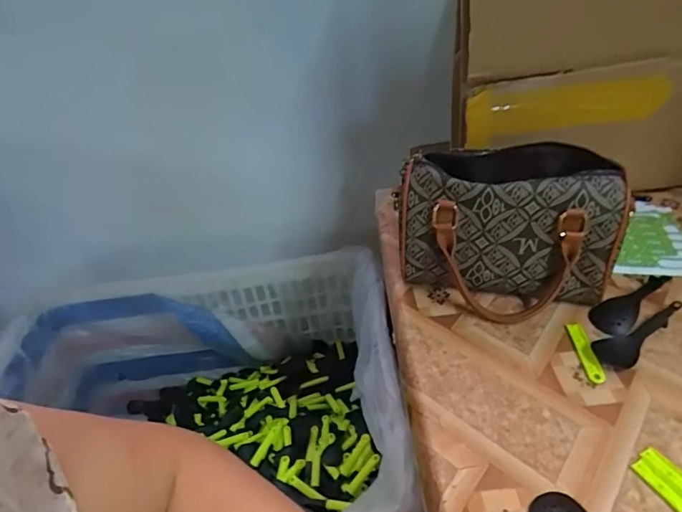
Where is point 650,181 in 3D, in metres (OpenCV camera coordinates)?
(0.458, -0.110, 0.705)

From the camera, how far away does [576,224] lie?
480mm

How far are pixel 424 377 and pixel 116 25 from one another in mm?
615

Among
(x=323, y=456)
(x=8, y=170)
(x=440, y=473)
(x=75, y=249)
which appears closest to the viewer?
(x=440, y=473)

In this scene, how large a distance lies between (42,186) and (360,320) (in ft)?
2.853

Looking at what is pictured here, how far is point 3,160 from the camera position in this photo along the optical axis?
3.672ft

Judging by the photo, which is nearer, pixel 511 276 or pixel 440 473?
pixel 440 473

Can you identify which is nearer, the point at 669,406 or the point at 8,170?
the point at 669,406

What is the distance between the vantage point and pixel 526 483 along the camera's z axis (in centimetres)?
39.8

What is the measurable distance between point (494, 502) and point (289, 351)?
972mm

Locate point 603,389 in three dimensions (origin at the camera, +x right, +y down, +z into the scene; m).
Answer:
(0.254, 0.129, 0.462)

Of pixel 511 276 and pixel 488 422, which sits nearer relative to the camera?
pixel 488 422

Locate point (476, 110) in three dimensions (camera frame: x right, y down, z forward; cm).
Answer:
(17.5, -18.7, 61.4)

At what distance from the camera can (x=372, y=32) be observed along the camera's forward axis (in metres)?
0.814

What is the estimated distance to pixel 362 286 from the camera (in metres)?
1.096

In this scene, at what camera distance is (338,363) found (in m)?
1.209

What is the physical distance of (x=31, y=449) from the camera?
23.6 centimetres

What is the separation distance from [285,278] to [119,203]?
52.1cm

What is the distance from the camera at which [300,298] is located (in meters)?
1.213

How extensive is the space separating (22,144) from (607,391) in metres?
1.233

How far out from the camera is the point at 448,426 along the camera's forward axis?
0.450 meters

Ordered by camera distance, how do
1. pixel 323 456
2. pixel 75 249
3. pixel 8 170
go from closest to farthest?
1. pixel 323 456
2. pixel 8 170
3. pixel 75 249

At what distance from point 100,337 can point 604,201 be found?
118.9 centimetres
